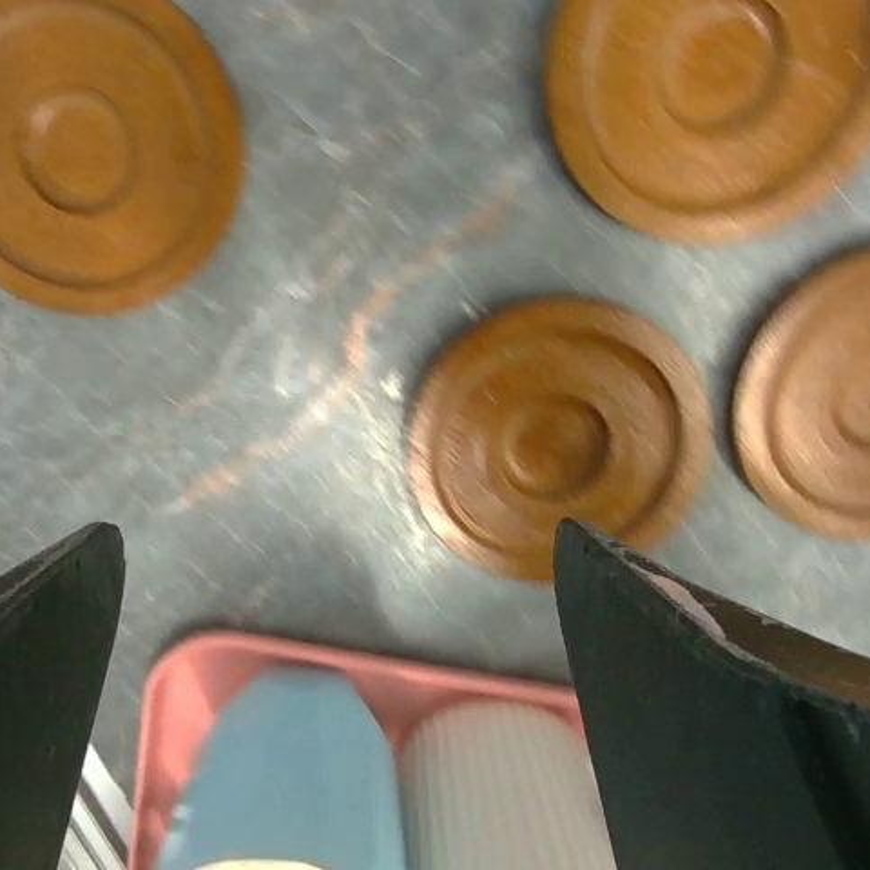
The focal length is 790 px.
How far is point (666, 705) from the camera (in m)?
0.097
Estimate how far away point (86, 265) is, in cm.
26.6
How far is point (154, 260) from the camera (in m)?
0.265
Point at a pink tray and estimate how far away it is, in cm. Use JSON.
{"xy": [216, 660], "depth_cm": 32.5}
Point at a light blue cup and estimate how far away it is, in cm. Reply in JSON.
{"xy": [290, 798], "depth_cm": 24.2}
